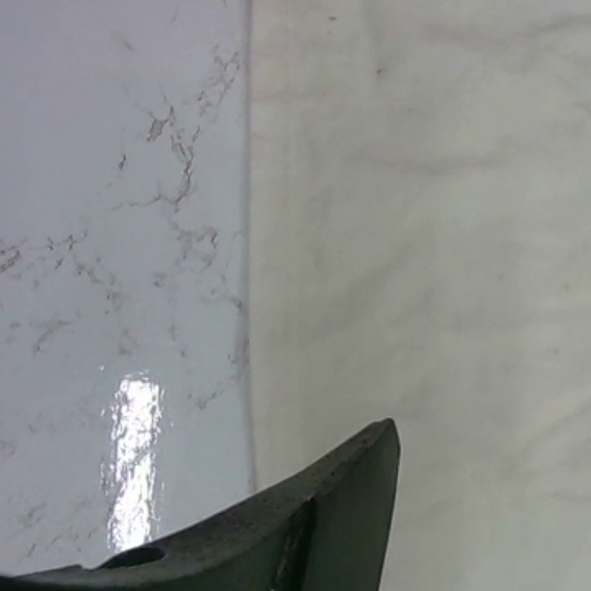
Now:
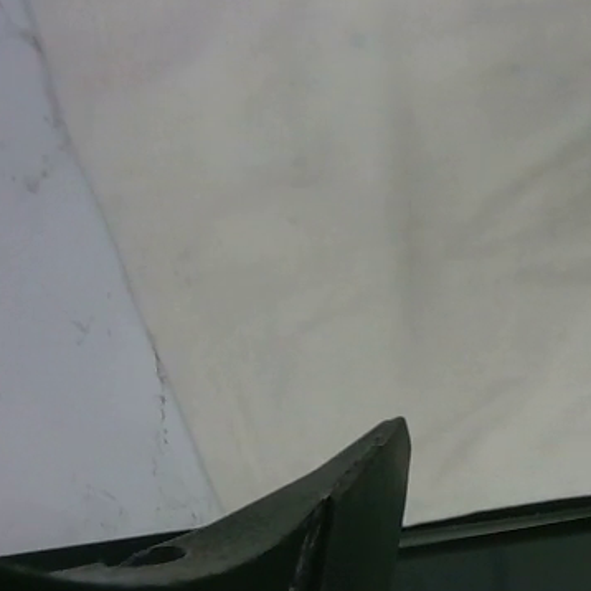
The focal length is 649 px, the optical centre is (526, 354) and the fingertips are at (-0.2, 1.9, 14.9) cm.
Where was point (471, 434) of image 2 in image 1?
out of view
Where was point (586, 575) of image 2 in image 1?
out of view
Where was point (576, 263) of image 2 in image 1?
[590, 489]
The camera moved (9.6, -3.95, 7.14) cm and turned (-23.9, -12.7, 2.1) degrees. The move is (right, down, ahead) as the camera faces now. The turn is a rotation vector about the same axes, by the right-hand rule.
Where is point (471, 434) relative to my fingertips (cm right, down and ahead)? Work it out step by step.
Match in image 1: out of view, so can't triangulate
Estimated depth ≈ 29.7 cm
Right of the camera = (x − centre x) × depth / focal length = (471 − 526) × 29.7 / 649 = -2.5 cm
Down from the camera = (y − centre y) × depth / focal length = (434 − 354) × 29.7 / 649 = 3.7 cm
Offset = (right, down, depth) − fingertips = (-2.5, 3.7, 29.7) − (-0.2, 1.9, 14.9) = (-2.3, 1.8, 14.8) cm
Between the fingers? no
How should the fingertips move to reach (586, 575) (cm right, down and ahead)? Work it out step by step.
Match in image 1: out of view, so can't triangulate
Estimated depth ≈ 33.2 cm
Right of the camera = (x − centre x) × depth / focal length = (586 − 526) × 33.2 / 649 = 3.1 cm
Down from the camera = (y − centre y) × depth / focal length = (575 − 354) × 33.2 / 649 = 11.3 cm
Offset = (right, down, depth) − fingertips = (3.1, 11.3, 33.2) − (-0.2, 1.9, 14.9) = (3.3, 9.4, 18.3) cm
Between the fingers? no
